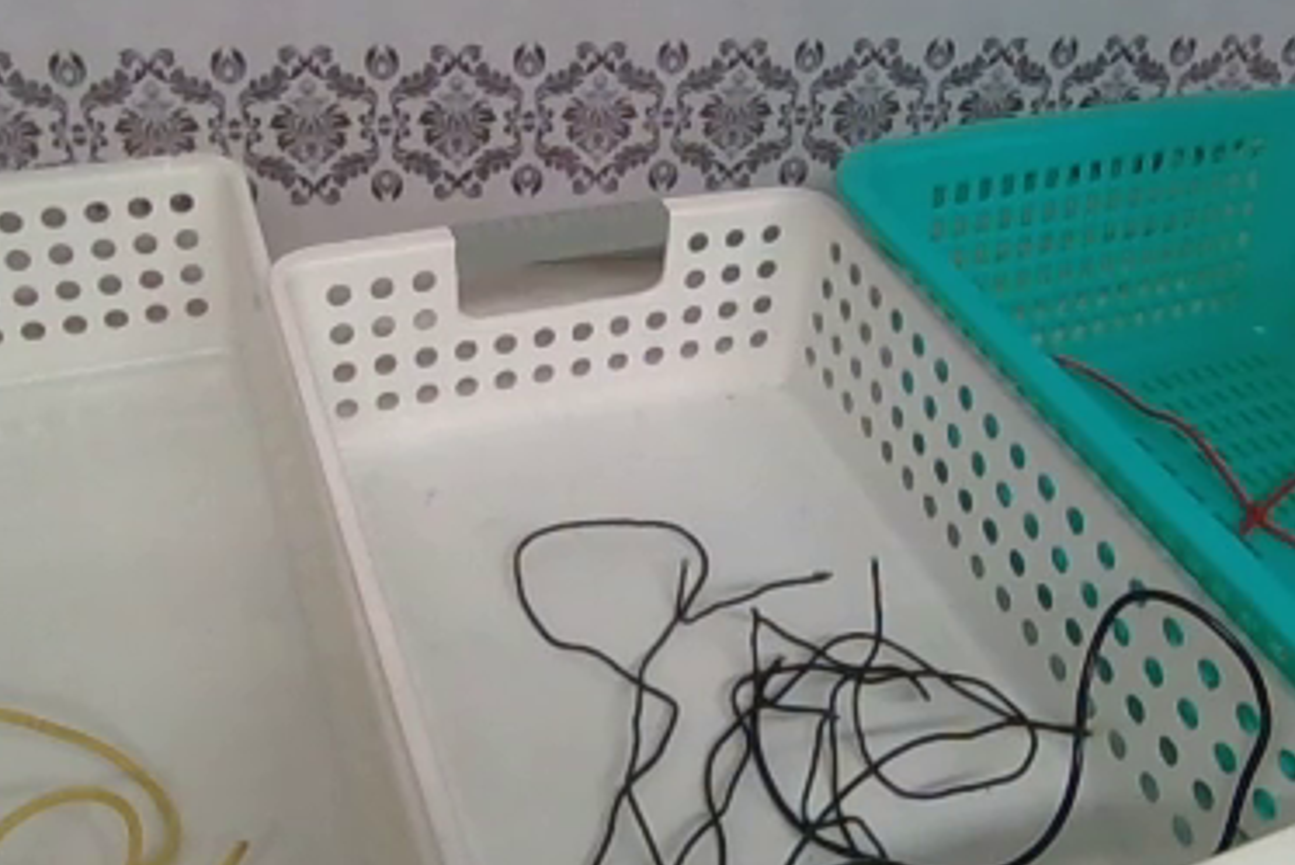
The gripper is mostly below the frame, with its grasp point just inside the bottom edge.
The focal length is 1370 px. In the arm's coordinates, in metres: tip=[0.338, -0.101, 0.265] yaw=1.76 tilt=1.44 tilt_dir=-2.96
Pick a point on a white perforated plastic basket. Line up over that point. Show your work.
White perforated plastic basket: pixel (720, 369)
Going straight down, the gripper lands: below the picture
Gap right in the picture ≈ 0.045 m
Gap up in the picture ≈ 0.381 m
Picture right, in the arm's axes = (cos(yaw), sin(yaw)) = (cos(1.76), sin(1.76)) = (-0.188, 0.982)
Picture up, in the arm's axes = (-sin(yaw), cos(yaw)) = (-0.982, -0.188)
Move = gap right × picture right + gap up × picture up = 0.045 × (-0.188, 0.982) + 0.381 × (-0.982, -0.188) = (-0.383, -0.027) m
Target = tip + move = (0.338, -0.101) + (-0.383, -0.027) = (-0.045, -0.128) m
Length of the move = √((-0.383)² + (-0.027)²) = 0.384 m
Lined up before moving (within 0.02 m)? 0.384 ≥ 0.02, so no
